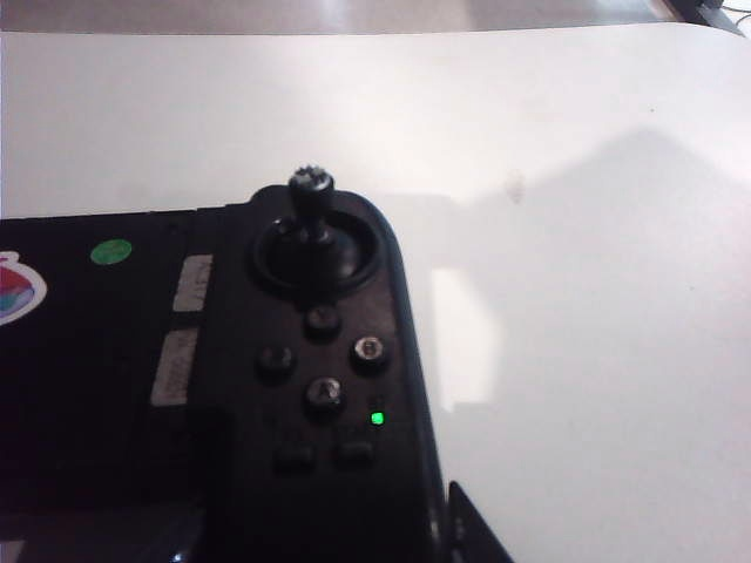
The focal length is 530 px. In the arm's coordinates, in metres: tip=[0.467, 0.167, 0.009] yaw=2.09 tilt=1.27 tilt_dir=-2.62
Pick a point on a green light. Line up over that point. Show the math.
Green light: pixel (376, 418)
Where the gripper would land: (332, 487)
Offset right in the picture ≈ 0.007 m
Offset up in the picture ≈ 0.006 m
Picture right, in the arm's axes = (cos(yaw), sin(yaw)) = (cos(2.09), sin(2.09)) = (-0.496, 0.868)
Picture up, in the arm's axes = (-sin(yaw), cos(yaw)) = (-0.868, -0.496)
Move = offset right × picture right + offset up × picture up = 0.007 × (-0.496, 0.868) + 0.006 × (-0.868, -0.496) = (-0.009, 0.003) m
New position = tip + move = (0.467, 0.167) + (-0.009, 0.003) = (0.458, 0.170) m
Distance to move = √((-0.009)² + 0.003²) = 0.009 m
Already lined up (within 0.02 m)? 0.009 < 0.02, so yes
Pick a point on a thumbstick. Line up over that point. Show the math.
Thumbstick: pixel (311, 194)
Where the gripper would land: (332, 487)
Offset right in the picture ≈ -0.007 m
Offset up in the picture ≈ 0.048 m
Picture right, in the arm's axes = (cos(yaw), sin(yaw)) = (cos(2.09), sin(2.09)) = (-0.496, 0.868)
Picture up, in the arm's axes = (-sin(yaw), cos(yaw)) = (-0.868, -0.496)
Move = offset right × picture right + offset up × picture up = -0.007 × (-0.496, 0.868) + 0.048 × (-0.868, -0.496) = (-0.038, -0.030) m
New position = tip + move = (0.467, 0.167) + (-0.038, -0.030) = (0.429, 0.137) m
Distance to move = √((-0.038)² + (-0.030)²) = 0.048 m
Already lined up (within 0.02 m)? 0.048 ≥ 0.02, so no
